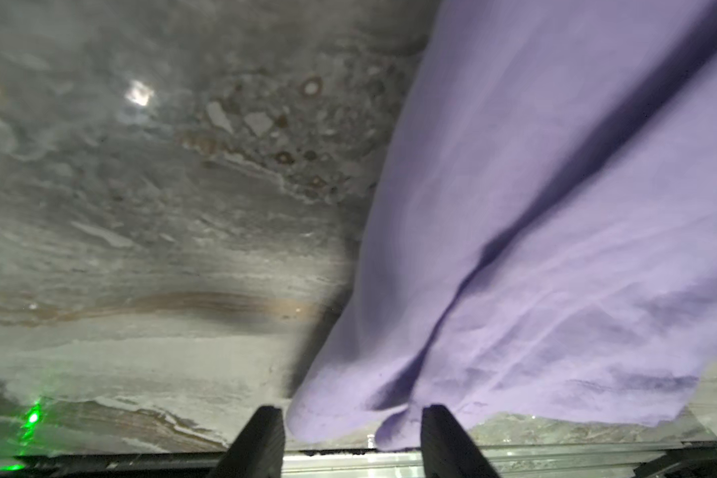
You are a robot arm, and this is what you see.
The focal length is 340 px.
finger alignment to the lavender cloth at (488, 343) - right by 4.6 centimetres, then up by 0.5 centimetres
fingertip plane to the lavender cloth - 2.6 centimetres
